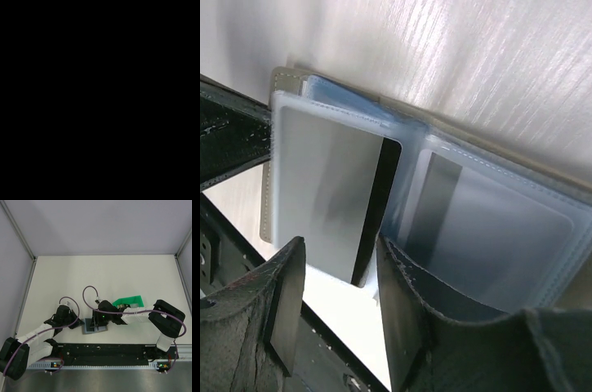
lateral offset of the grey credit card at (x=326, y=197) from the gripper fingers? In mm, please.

left: 7

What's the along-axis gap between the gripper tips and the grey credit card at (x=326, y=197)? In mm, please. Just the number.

17

